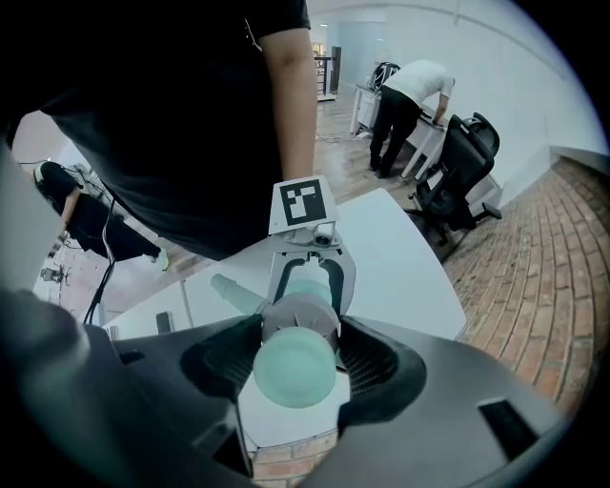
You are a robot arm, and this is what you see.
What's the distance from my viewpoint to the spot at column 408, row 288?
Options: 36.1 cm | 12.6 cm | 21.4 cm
36.1 cm
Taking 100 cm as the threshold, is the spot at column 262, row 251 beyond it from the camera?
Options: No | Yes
No
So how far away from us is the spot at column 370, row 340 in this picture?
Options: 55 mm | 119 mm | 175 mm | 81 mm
55 mm
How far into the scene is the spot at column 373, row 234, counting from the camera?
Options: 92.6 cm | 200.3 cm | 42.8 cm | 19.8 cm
42.8 cm
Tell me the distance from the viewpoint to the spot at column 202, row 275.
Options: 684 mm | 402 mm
402 mm
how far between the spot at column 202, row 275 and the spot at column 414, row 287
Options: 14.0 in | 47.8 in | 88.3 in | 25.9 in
25.9 in
